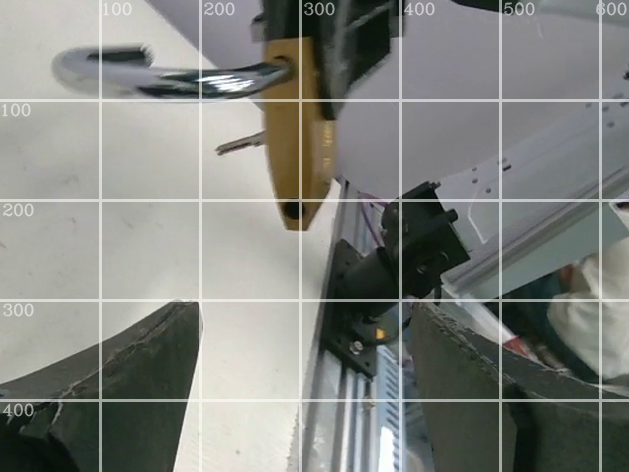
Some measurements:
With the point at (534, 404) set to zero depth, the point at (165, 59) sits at 50 centimeters.
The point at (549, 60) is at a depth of 67 centimeters.
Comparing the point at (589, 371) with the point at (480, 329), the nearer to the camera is the point at (480, 329).
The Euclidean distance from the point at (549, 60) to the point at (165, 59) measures 53 centimeters.
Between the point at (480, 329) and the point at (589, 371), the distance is 128 centimeters.
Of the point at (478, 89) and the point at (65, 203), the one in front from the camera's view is the point at (65, 203).
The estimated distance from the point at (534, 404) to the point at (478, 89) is 71 centimeters.
